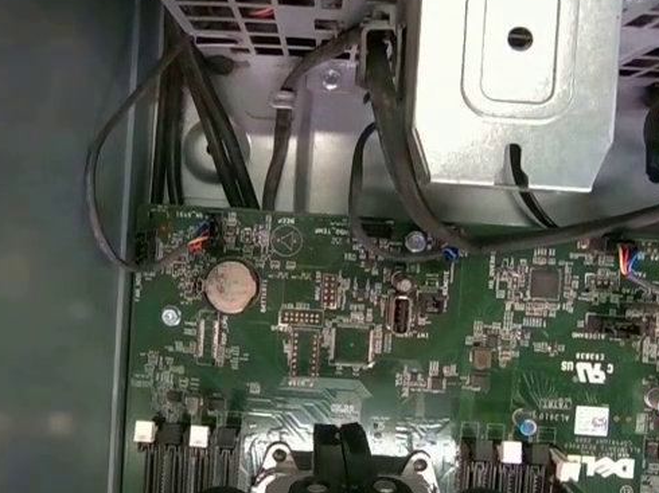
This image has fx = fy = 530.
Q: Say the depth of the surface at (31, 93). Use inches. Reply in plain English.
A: Maybe 5.2 in.
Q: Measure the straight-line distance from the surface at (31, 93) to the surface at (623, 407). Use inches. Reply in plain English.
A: It comes to 9.2 in.
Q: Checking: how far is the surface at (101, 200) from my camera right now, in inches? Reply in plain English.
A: The surface at (101, 200) sits about 7.1 in away.
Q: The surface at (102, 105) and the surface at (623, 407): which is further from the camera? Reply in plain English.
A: Looks like the surface at (623, 407).
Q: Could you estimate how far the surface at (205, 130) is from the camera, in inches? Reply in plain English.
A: I'd estimate 8.5 in.
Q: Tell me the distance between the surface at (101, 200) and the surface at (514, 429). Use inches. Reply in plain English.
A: Approximately 7.0 in.
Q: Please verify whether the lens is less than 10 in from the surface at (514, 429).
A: yes
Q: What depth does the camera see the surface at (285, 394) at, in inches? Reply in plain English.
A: Maybe 8.4 in.
